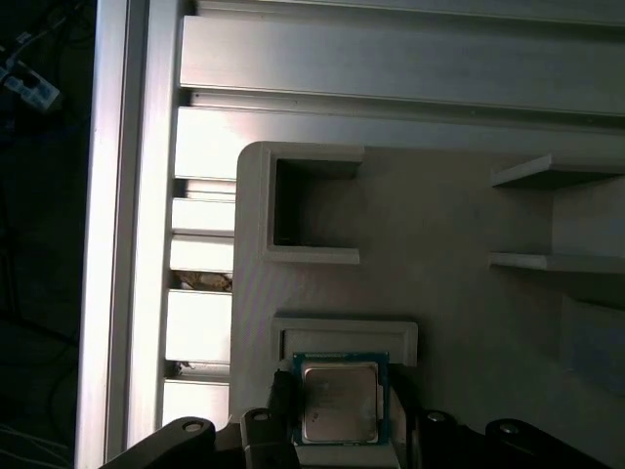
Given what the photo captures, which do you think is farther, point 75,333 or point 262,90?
point 75,333

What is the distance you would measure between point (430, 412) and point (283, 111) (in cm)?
12.9

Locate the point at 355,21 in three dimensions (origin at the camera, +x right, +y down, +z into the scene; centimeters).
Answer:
(1.9, -9.5, 16.8)

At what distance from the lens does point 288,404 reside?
121mm

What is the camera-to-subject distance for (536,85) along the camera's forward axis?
0.168 metres

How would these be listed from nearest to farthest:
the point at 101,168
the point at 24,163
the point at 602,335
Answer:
the point at 602,335 → the point at 101,168 → the point at 24,163

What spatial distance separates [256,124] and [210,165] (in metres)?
0.027

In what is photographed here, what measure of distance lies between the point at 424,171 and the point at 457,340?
2.85 inches

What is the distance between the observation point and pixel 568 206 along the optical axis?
152 millimetres

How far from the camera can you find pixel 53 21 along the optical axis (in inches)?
38.49

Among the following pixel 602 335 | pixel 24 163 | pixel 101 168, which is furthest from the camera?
pixel 24 163

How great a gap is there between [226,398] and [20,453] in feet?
4.015

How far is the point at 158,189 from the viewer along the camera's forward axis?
0.546 feet

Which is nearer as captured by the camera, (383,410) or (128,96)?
(383,410)

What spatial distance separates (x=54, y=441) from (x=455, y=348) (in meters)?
1.228

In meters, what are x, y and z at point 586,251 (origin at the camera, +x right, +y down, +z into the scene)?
(0.102, 0.004, 0.142)

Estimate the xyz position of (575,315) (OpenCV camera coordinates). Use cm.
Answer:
(10.9, 3.1, 15.8)

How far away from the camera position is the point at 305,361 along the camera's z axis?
15.0 centimetres

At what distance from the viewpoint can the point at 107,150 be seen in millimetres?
164

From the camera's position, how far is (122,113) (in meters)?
0.165

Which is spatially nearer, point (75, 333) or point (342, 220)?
point (342, 220)

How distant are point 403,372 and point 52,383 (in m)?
1.149

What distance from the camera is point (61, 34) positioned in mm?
979
